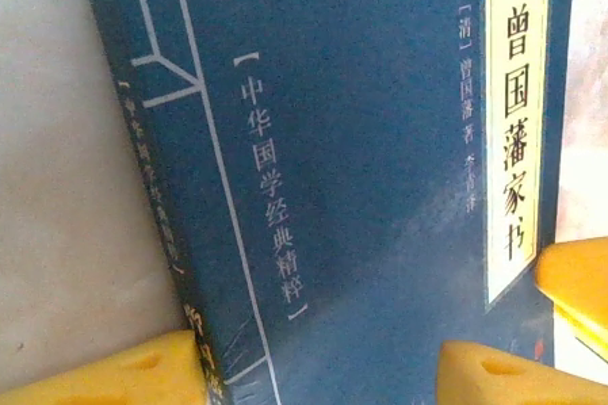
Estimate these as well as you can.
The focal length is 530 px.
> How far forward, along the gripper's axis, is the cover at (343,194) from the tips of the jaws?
0.020 metres.
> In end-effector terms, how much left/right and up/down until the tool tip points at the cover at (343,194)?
0.001 metres to the right, 0.023 metres up.
